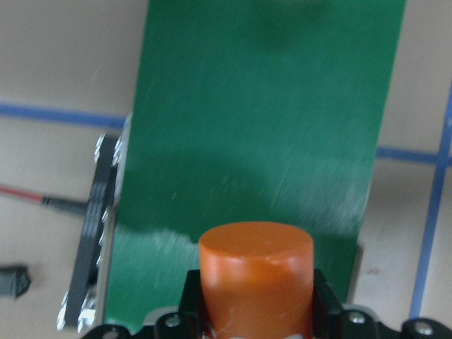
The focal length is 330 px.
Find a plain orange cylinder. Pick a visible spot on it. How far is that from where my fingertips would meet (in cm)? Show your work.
Where the fingertips would meet: at (253, 288), depth ≈ 16.0 cm
Plain orange cylinder: at (258, 263), depth ≈ 11.8 cm
Forward = object depth - fingertip depth = 11.8 - 16.0 = -4.2 cm
Right of the fingertips ≈ -0.2 cm
Down from the fingertips ≈ -2.4 cm
Total distance = √(forward² + right² + down²) = √((-4.2)² + (-0.2)² + (-2.4)²) = 4.8 cm
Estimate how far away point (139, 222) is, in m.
0.196
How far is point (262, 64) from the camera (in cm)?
19.1
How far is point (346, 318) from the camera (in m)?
0.111
